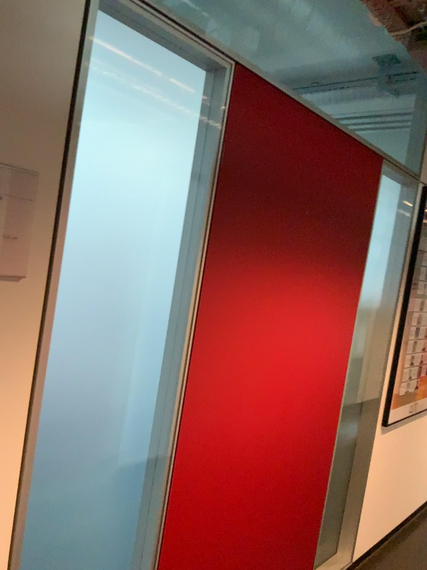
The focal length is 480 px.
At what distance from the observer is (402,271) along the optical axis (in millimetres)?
2494

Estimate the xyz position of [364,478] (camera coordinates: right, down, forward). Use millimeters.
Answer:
(819, 1076, 2561)

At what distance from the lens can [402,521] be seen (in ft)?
10.4

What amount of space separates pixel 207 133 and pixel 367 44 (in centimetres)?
200

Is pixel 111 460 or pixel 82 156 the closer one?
pixel 82 156

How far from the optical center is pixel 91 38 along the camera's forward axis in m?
1.05

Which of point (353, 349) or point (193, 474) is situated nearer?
point (193, 474)

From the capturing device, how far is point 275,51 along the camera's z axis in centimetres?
310

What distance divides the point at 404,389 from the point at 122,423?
1935 millimetres

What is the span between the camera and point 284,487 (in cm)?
192

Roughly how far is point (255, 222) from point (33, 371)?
831mm

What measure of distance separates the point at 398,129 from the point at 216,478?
202 centimetres

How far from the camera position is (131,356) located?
1.36 meters

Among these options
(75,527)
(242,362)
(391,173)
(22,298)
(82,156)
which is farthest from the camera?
(391,173)

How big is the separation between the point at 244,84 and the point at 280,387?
107 centimetres

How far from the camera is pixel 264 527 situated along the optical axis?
1.85 metres

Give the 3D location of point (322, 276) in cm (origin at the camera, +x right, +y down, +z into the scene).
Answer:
(44, -1, 191)

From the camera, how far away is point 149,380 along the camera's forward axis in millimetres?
1427

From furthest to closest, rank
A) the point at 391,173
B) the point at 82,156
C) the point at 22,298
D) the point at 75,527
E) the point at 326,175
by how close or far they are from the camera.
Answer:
the point at 391,173 → the point at 326,175 → the point at 75,527 → the point at 82,156 → the point at 22,298

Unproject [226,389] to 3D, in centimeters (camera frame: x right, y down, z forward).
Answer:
(5, 36, 155)

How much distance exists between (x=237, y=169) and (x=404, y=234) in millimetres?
1411

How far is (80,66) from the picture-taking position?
3.29ft
